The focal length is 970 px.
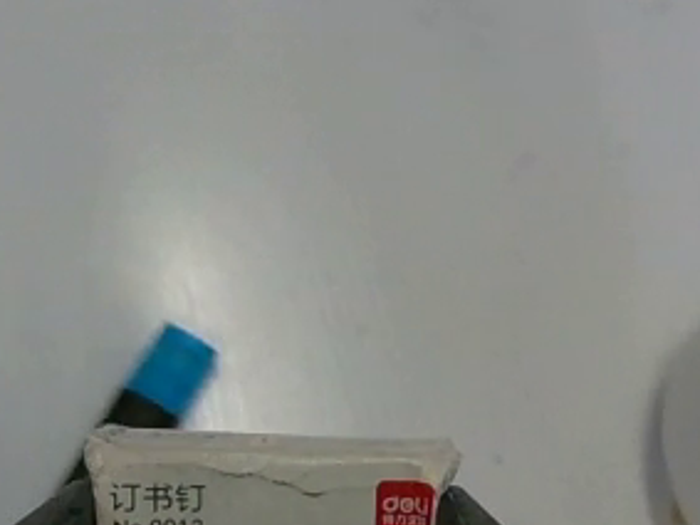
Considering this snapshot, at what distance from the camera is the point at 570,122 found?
46.8 centimetres

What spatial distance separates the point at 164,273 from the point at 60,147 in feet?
0.244

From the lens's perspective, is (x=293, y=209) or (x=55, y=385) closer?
(x=55, y=385)

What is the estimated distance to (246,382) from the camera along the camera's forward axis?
0.395 m

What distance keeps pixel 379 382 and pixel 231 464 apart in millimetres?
275

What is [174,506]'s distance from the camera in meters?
0.130

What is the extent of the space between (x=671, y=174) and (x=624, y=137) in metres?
0.028

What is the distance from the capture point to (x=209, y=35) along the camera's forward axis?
1.503ft

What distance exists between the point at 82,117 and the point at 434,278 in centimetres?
16.9

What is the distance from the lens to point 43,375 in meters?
0.384

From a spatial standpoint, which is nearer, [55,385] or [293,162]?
[55,385]

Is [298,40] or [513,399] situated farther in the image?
[298,40]

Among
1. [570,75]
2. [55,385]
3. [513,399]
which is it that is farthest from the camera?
[570,75]

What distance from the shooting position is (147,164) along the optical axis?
1.404 ft

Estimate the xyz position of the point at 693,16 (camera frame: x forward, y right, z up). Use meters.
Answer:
(0.504, 0.169, 0.120)

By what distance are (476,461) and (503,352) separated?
0.050m

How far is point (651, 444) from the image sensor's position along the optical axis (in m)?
0.411

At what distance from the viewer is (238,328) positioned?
0.404 m

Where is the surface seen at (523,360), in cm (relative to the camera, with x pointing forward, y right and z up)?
(41.7, 7.4, -4.2)

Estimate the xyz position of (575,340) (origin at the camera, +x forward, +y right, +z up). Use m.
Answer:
(0.424, 0.097, -0.034)

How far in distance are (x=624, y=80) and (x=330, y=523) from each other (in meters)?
0.394

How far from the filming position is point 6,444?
0.371 metres

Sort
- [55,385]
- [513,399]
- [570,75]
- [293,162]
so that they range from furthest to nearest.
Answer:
[570,75] > [293,162] > [513,399] > [55,385]
